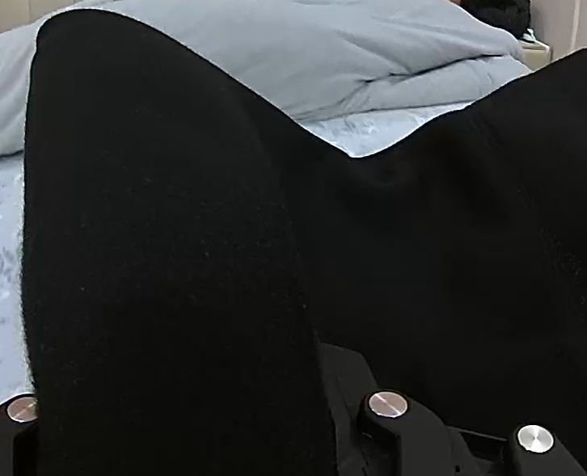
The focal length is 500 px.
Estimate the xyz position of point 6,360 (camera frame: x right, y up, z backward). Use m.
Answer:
(-0.322, -0.149, -0.496)

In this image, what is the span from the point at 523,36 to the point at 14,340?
7.434 feet

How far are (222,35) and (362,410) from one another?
96.7 cm

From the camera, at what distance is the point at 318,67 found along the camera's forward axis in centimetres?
102.6

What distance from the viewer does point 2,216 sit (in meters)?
0.74

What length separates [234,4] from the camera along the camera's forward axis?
97.0 cm

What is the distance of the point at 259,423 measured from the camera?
6.7 cm

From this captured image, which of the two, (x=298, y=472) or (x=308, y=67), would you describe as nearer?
(x=298, y=472)

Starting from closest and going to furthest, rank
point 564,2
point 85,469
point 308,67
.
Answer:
1. point 85,469
2. point 308,67
3. point 564,2

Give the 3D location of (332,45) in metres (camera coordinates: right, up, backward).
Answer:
(0.094, 0.412, -1.031)

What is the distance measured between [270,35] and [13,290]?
69.9 centimetres

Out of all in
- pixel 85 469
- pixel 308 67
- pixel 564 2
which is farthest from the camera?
pixel 564 2

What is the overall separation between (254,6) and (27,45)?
0.49 m

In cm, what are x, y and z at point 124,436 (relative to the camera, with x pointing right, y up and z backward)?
(-2.1, -2.7, -6.0)

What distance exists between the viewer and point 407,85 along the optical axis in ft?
3.83

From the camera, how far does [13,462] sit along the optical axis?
0.193ft

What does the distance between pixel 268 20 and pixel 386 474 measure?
102.7 centimetres

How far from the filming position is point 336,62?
104.4cm

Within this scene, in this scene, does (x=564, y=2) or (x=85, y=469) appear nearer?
(x=85, y=469)

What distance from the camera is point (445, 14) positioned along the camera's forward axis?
136.6 centimetres

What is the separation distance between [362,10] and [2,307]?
1060 mm

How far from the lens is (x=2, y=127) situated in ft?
2.81
